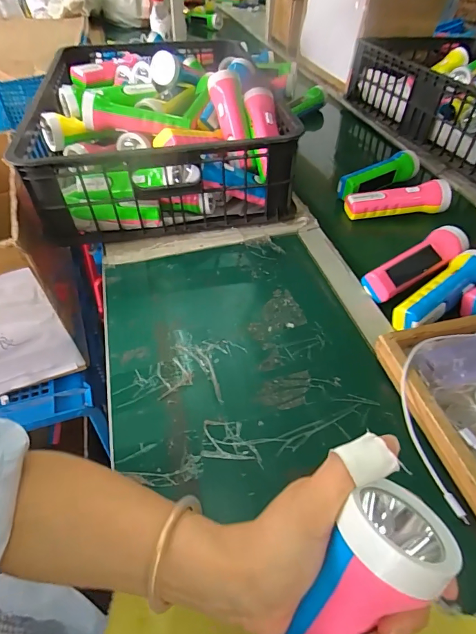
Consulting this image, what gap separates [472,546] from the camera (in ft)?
1.01

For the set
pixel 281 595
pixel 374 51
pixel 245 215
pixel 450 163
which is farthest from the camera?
pixel 374 51

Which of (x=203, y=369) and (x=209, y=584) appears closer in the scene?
(x=209, y=584)

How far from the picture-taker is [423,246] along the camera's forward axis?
528mm

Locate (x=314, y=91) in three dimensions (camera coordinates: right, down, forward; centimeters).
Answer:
(18.4, -54.5, 93.2)

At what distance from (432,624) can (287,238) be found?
471 millimetres

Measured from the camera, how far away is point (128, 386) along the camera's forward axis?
0.42m

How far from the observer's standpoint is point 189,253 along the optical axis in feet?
1.88

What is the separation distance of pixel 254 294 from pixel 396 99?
658mm

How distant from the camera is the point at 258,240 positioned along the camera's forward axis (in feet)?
1.93

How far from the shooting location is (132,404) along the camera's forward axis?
40.3 cm

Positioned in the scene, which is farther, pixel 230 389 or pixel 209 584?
pixel 230 389

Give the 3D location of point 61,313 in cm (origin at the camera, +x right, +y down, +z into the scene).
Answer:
(-25.6, -0.4, 55.9)

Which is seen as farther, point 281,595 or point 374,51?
point 374,51

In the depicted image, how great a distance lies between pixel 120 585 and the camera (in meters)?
0.23

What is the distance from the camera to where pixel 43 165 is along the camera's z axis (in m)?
0.49

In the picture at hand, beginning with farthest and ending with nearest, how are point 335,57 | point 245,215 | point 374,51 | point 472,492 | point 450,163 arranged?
point 335,57
point 374,51
point 450,163
point 245,215
point 472,492

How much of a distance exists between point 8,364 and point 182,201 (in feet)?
1.18

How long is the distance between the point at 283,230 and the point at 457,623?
1.611ft

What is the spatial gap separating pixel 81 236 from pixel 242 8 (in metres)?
1.91

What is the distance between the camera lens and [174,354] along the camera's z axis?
1.461 ft

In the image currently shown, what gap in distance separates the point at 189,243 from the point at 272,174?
0.16m

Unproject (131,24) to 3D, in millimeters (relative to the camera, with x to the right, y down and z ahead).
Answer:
(-423, -1161, 1532)
